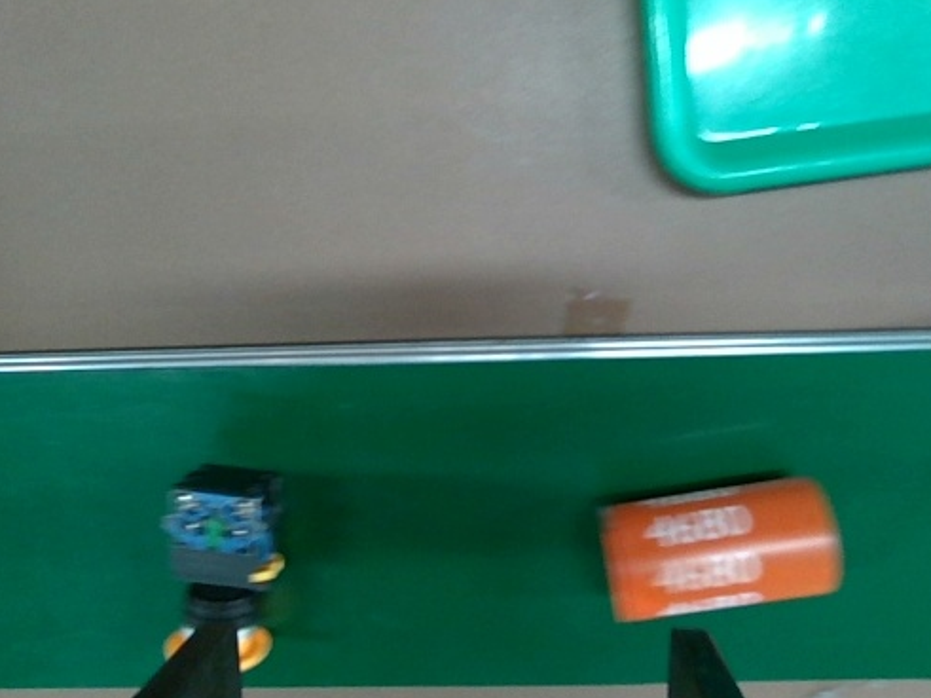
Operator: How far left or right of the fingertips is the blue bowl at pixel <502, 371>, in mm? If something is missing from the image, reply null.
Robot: null
Operator: Is the separation between the orange cylinder at pixel <721, 549> and the tool tip below 300 mm? If something is missing from the image, reply null.
Robot: yes
